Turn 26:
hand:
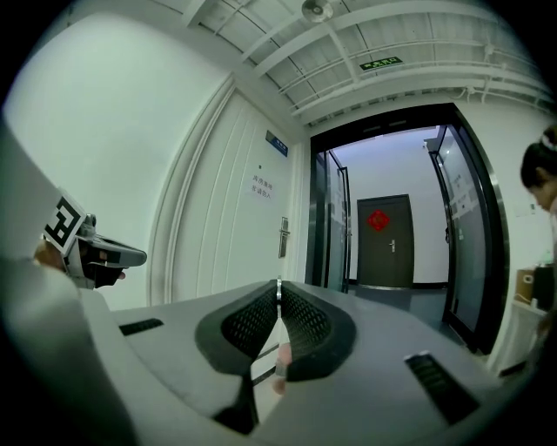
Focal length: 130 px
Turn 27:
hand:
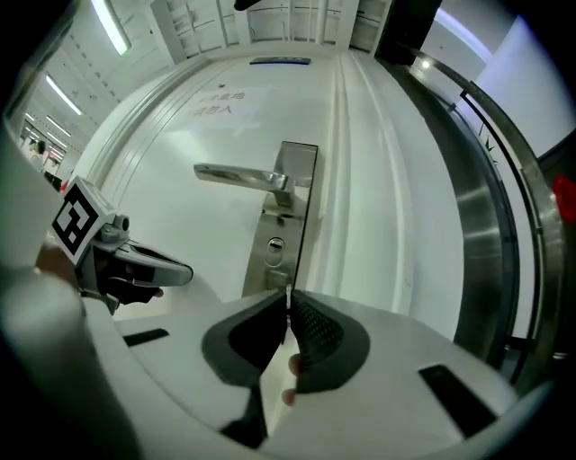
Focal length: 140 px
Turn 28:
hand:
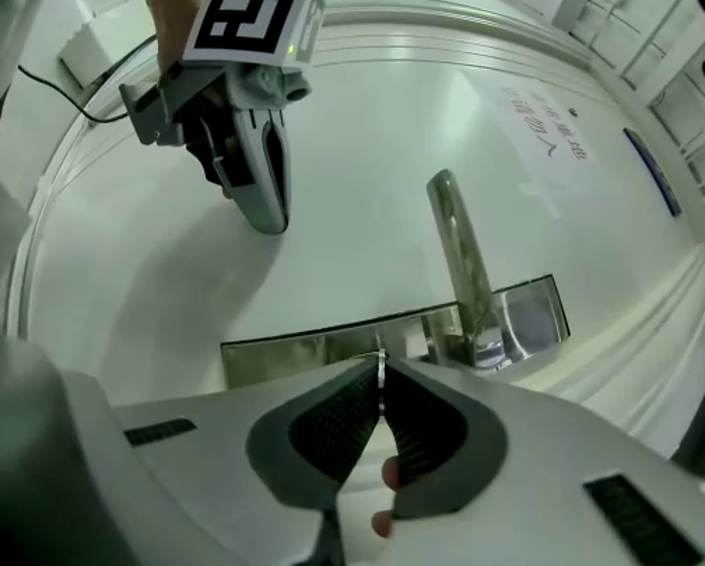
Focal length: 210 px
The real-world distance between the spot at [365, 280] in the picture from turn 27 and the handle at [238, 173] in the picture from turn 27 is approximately 7.3 in.
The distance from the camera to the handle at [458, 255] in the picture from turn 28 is 4.7 in.
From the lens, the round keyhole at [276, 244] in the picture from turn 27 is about 7.0 in away.
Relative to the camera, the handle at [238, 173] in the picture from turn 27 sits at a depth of 5.7 in.
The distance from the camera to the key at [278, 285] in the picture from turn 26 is 4.0 in.
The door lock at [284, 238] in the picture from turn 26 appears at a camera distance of 42.8 in.
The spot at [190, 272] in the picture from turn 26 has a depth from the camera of 20.7 in.
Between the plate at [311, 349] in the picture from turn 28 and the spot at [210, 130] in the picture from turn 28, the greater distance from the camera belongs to the plate at [311, 349] in the picture from turn 28.
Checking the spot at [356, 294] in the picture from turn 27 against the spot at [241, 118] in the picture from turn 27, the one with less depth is the spot at [356, 294] in the picture from turn 27.
